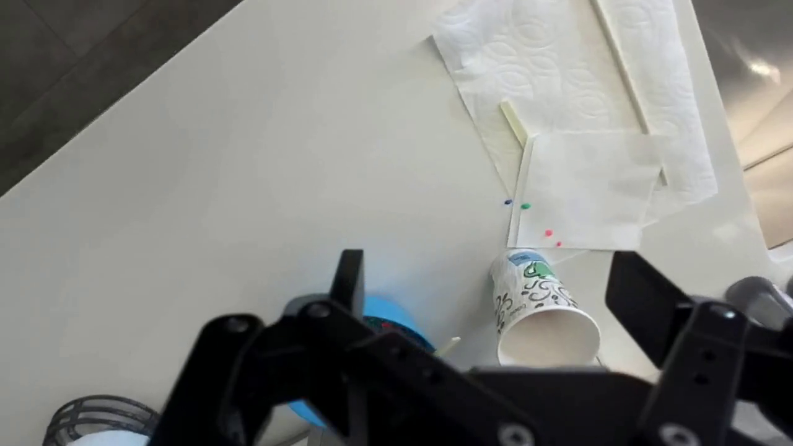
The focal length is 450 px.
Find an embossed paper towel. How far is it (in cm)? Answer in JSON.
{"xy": [530, 54], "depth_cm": 37.9}
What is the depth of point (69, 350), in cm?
53.8
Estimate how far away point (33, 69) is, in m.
1.296
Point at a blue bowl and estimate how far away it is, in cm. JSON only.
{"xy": [381, 308], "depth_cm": 46.3}
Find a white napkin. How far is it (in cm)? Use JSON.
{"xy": [590, 172], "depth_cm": 42.7}
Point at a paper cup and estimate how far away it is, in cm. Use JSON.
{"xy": [549, 333], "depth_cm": 41.7}
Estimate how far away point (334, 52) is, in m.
0.378
